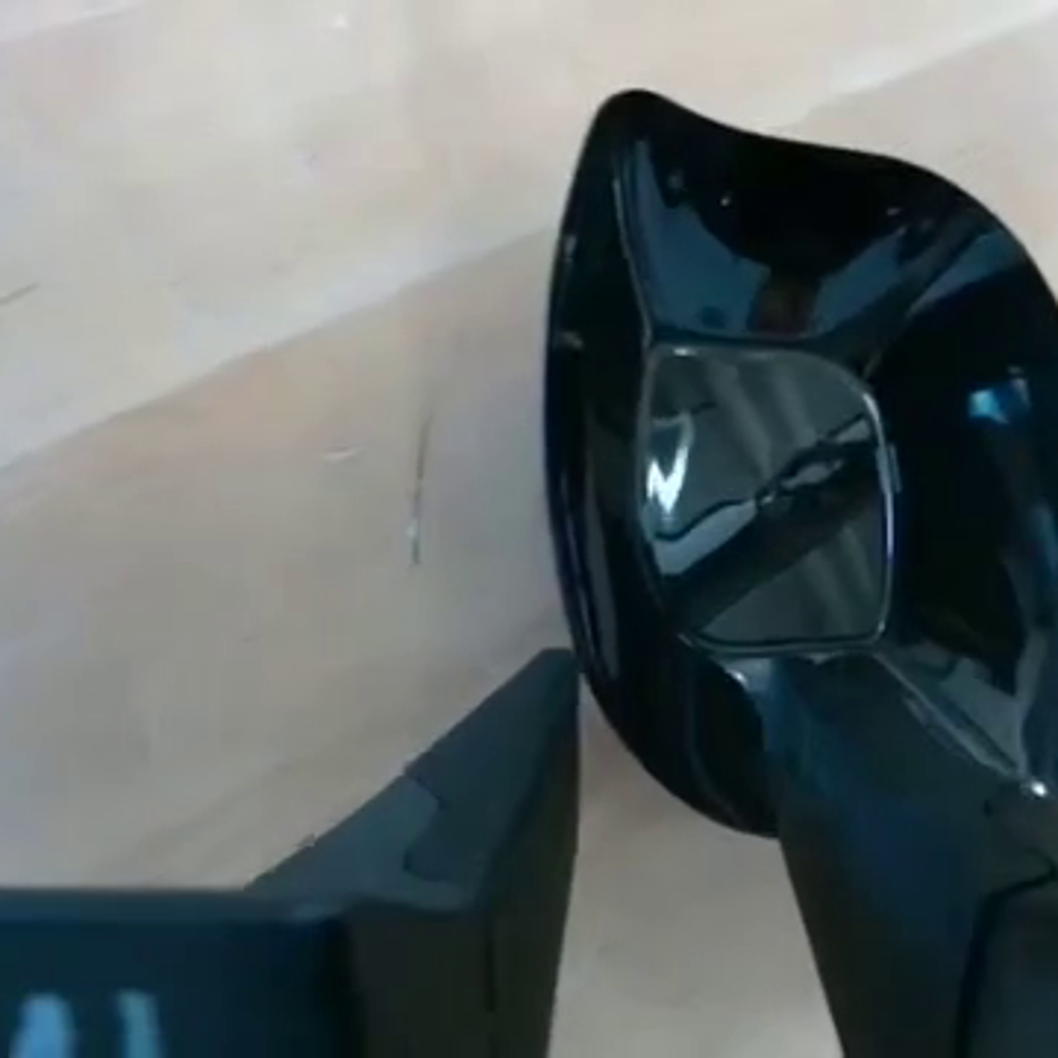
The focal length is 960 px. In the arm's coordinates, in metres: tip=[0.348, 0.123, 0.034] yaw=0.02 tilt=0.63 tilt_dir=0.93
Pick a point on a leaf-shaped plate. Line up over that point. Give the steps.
Leaf-shaped plate: pixel (836, 468)
Spot straight below the gripper: (690, 702)
Gap right in the image ≈ 0.013 m
Gap up in the image ≈ 0.027 m
Image right, in the arm's axes = (cos(yaw), sin(yaw)) = (cos(0.02), sin(0.02)) = (1.000, 0.020)
Image up, in the arm's axes = (-sin(yaw), cos(yaw)) = (-0.020, 1.000)
Move = gap right · image right + gap up · image up = 0.013 · (1.000, 0.020) + 0.027 · (-0.020, 1.000) = (0.012, 0.027) m
Goal = tip + move = (0.348, 0.123) + (0.012, 0.027) = (0.360, 0.150) m
Length of the move = √(0.012² + 0.027²) = 0.030 m
Lined up to begin with (within 0.02 m)? 0.030 ≥ 0.02, so no
